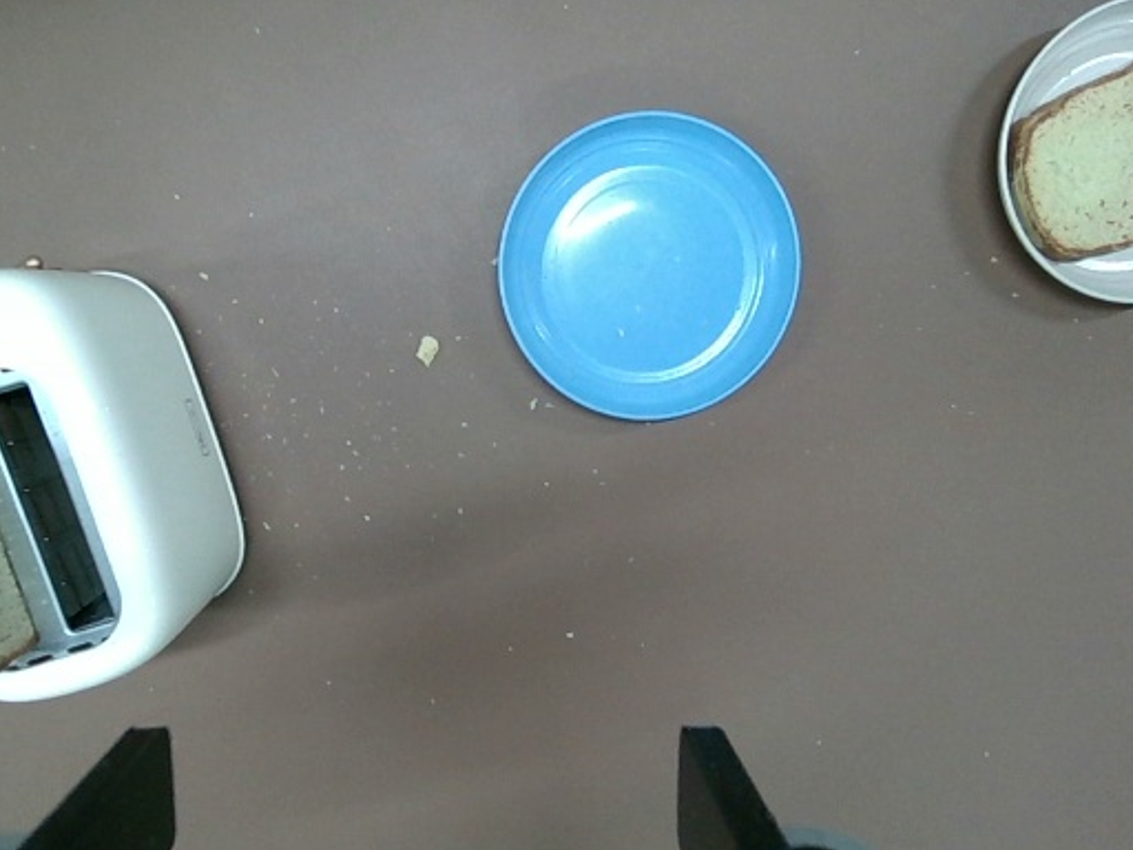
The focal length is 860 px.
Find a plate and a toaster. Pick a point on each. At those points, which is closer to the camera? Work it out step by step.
Plate: at (649, 244), depth ≈ 57.2 cm
Toaster: at (60, 372), depth ≈ 42.1 cm
Depths: 42.1 < 57.2
Closer: toaster
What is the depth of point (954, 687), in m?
0.624
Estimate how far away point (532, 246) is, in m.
0.567
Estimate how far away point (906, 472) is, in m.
0.604
